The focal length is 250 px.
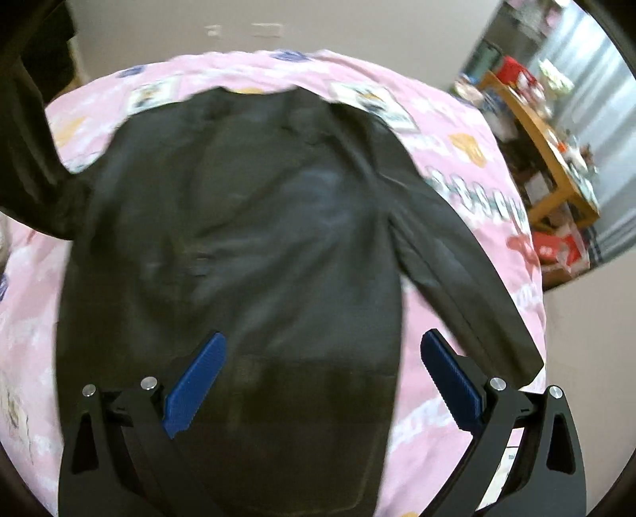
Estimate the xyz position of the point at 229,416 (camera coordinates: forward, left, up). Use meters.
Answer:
(0.234, 0.106, -0.174)

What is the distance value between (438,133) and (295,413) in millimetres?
612

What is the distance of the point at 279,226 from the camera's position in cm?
31.6

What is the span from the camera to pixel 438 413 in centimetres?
27.7

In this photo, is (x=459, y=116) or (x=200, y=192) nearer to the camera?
(x=200, y=192)

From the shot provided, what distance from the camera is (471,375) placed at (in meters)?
0.077

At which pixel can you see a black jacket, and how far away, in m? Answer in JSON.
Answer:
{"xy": [254, 238], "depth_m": 0.306}

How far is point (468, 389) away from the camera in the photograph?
0.071m

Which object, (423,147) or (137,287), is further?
(423,147)

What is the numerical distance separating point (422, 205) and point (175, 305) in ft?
1.264

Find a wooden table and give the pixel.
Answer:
[548, 151]

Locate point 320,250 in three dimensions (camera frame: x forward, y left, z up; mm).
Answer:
(314, 0, 20)

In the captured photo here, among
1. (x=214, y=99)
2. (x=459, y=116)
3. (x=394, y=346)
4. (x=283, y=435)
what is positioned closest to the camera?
(x=283, y=435)

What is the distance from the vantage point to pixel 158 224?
289 millimetres

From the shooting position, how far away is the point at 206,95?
37.5cm

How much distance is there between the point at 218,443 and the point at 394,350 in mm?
249

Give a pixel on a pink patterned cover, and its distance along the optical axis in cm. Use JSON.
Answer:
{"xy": [469, 158], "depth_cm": 46.4}

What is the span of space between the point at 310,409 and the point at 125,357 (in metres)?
0.247

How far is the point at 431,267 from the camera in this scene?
0.333m

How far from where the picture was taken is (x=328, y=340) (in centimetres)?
28.1
